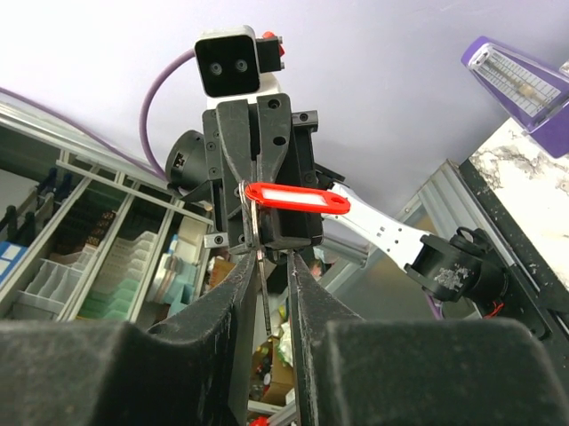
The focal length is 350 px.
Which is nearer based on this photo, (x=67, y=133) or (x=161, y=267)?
(x=67, y=133)

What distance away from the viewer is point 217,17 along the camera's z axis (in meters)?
0.544

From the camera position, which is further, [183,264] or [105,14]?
[183,264]

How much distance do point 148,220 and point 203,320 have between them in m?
2.878

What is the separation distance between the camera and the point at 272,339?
2.237 meters

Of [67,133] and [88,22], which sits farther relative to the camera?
[67,133]

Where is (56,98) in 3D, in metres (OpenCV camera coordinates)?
(-0.418, -0.211, 0.626)

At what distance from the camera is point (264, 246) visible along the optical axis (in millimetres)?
152

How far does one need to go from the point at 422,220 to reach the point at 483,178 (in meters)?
0.145

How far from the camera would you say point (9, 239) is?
6.845ft

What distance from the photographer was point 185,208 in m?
2.663

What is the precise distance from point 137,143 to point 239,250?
56.6 centimetres

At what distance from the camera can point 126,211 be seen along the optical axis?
248.7cm

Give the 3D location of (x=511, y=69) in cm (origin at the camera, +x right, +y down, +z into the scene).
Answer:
(29.3, -18.9, 44.9)

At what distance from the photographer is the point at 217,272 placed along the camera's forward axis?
2433 mm

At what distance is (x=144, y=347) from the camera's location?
0.038 metres

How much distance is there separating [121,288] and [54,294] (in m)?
0.342
